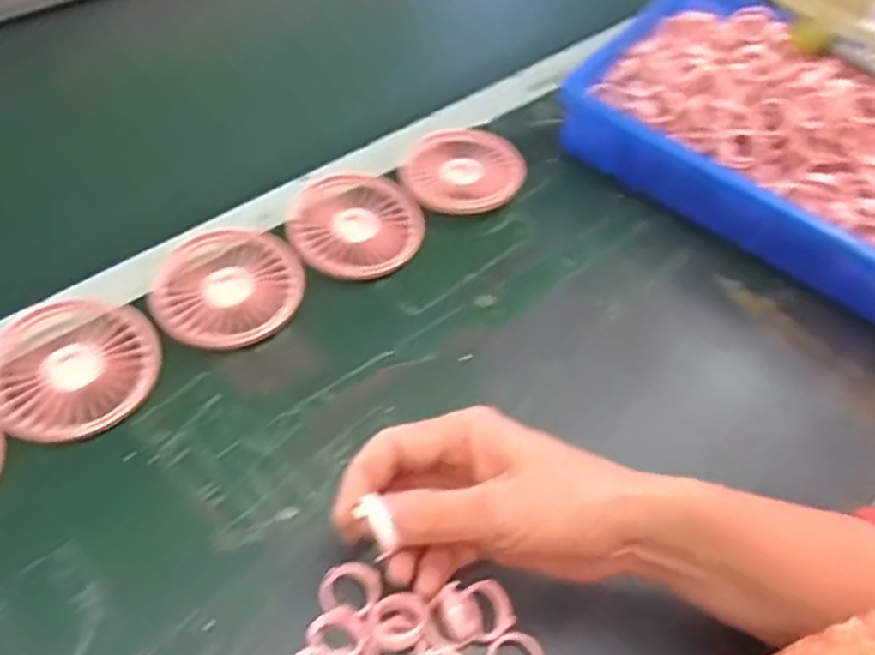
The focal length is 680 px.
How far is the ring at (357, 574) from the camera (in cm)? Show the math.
Endpoints: (318, 589), (382, 589)
Actual size ≈ 3.3 cm
Size in pixels = 382 − 318 = 64 px
Depth = focal length × actual size ÷ size in pixels = 680 × 3.3 ÷ 64 = 35.1 cm
